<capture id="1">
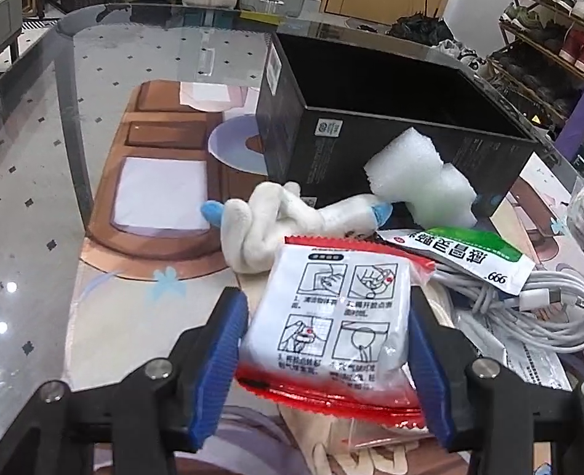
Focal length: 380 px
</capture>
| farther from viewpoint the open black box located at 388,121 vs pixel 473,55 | Pixel 473,55. |
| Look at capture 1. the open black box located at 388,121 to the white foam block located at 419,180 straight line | 3.5 cm. |
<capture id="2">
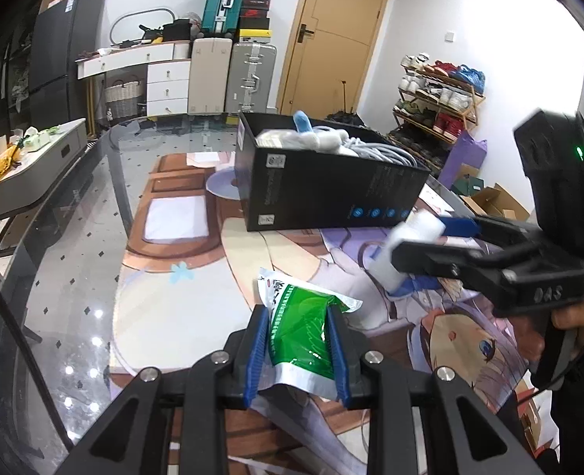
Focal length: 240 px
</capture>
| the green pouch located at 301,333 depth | 10.6 cm. |
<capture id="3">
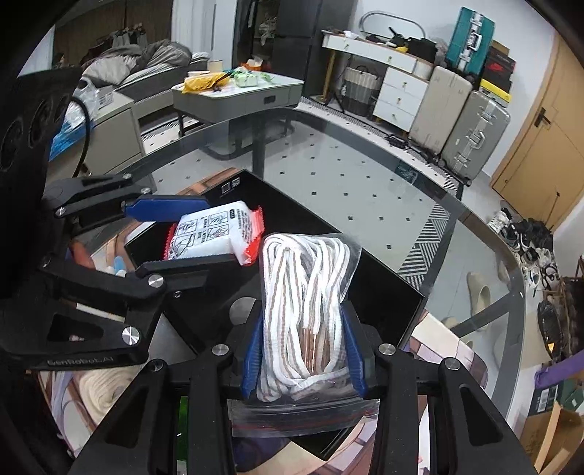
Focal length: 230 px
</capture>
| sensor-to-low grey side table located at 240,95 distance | 79.8 cm. |
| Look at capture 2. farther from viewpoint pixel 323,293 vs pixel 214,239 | Pixel 214,239. |
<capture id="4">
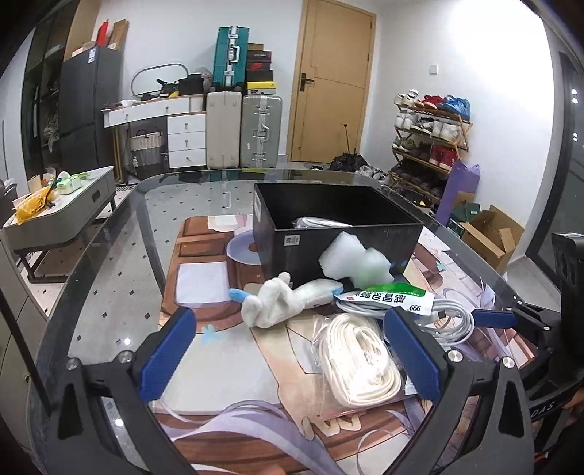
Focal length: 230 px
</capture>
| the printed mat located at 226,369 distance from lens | 14.6 cm. |
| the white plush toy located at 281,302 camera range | 17.2 cm. |
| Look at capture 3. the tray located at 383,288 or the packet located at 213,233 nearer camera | The packet. |
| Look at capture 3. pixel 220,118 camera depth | 82.9 cm. |
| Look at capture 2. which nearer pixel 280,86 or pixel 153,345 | Pixel 153,345. |
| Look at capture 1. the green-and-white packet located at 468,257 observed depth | 17.8 cm. |
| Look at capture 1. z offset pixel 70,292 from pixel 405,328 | 6.5 cm. |
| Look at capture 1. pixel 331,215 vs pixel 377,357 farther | Pixel 331,215. |
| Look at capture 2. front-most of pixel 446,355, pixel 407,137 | Pixel 446,355. |
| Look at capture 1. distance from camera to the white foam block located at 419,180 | 19.2 cm. |
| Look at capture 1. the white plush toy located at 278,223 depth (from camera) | 18.1 cm. |
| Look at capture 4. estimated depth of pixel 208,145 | 173.4 cm. |
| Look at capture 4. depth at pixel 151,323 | 16.9 cm. |
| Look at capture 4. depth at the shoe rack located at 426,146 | 146.8 cm. |
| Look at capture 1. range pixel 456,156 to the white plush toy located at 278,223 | 12.1 cm. |
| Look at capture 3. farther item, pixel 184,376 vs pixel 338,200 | Pixel 338,200. |
